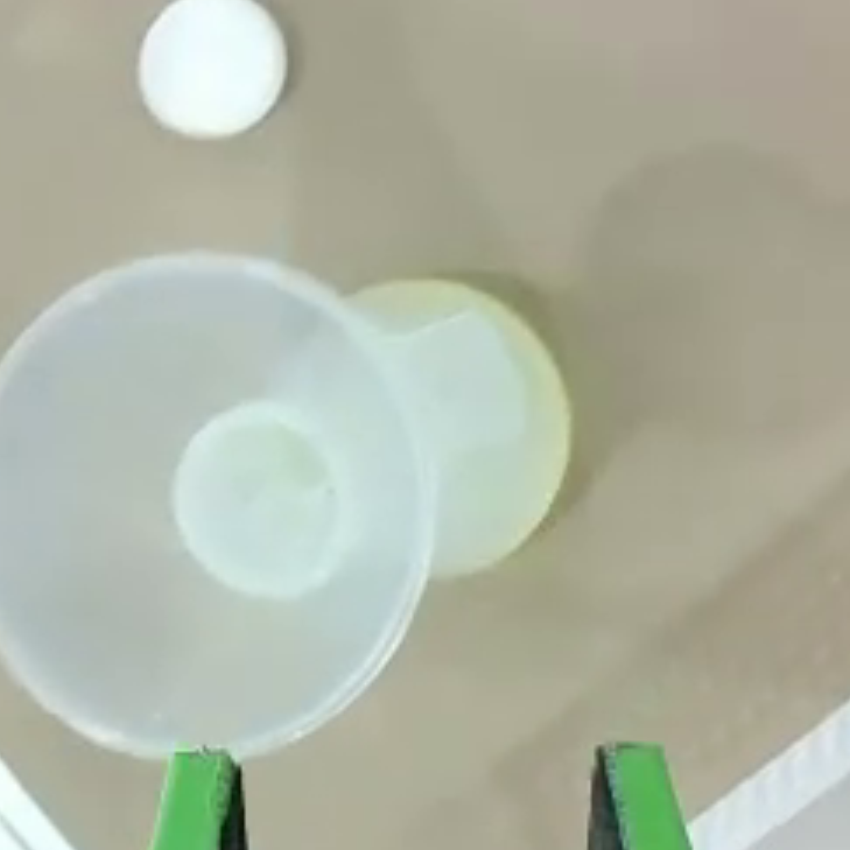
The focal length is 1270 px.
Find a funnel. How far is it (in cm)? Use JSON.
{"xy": [222, 470], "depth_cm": 29.4}
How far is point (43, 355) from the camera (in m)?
0.252
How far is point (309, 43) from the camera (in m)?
0.436
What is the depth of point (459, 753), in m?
0.468
